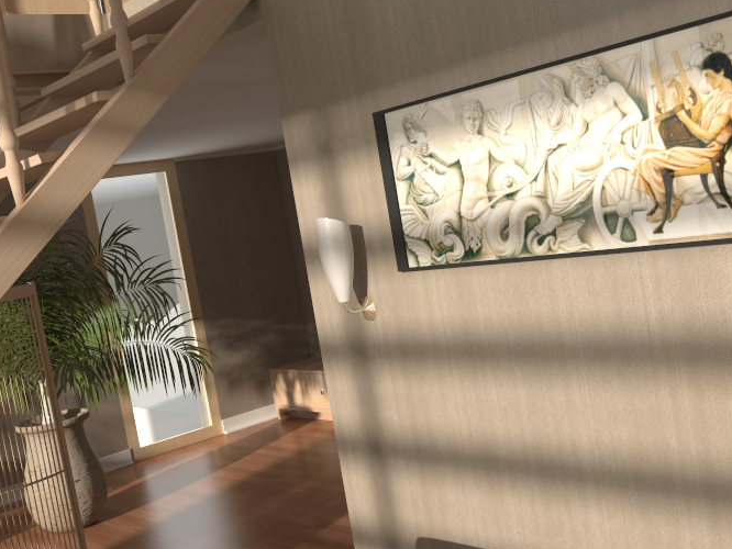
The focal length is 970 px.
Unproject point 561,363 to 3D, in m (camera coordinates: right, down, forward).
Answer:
(0.52, 0.24, 2.61)

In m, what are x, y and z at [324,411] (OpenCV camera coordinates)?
(-0.34, 1.14, 8.08)

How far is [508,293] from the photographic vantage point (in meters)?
2.70

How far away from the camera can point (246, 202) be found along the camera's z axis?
342 inches

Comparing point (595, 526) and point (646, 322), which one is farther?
point (595, 526)

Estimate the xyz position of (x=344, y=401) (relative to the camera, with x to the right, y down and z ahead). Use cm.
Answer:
(-7, 44, 333)

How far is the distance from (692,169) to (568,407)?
73cm

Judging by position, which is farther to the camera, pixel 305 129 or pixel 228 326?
pixel 228 326

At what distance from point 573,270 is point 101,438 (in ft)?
19.4

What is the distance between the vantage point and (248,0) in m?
3.27

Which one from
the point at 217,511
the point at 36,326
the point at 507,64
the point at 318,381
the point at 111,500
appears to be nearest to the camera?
the point at 507,64

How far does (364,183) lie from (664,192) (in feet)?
3.46

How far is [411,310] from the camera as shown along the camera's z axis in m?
3.01

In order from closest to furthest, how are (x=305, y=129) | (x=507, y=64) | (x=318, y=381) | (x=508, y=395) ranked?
(x=507, y=64) → (x=508, y=395) → (x=305, y=129) → (x=318, y=381)

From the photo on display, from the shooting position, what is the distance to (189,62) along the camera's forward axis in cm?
311

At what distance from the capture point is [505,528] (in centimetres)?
286

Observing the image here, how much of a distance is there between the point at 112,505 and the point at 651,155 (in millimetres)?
5256

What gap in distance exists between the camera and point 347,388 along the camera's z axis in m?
3.31

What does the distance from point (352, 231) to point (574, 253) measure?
88cm

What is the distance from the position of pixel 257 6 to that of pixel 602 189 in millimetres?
1493

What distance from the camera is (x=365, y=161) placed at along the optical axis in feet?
10.0

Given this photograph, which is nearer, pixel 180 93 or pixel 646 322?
pixel 646 322

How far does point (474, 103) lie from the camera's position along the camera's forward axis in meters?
2.66
